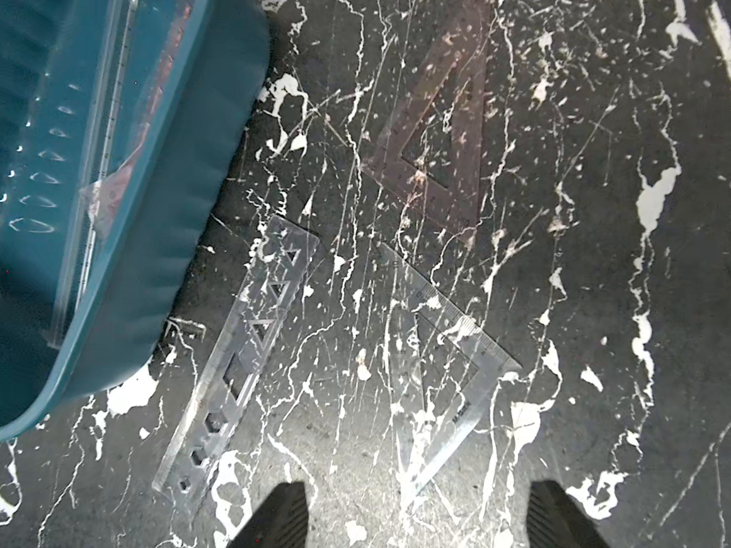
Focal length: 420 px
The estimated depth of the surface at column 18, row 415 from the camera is 8.8 inches.
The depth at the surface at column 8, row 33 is 11.2 inches.
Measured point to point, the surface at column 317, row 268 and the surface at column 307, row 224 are 0.9 inches apart.
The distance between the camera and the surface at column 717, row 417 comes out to 6.5 inches.
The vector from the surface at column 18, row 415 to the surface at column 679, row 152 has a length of 12.8 inches.
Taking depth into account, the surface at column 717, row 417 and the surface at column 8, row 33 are 17.0 inches apart.
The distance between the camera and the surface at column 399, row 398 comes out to 8.4 inches.
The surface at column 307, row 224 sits 9.2 inches from the camera.
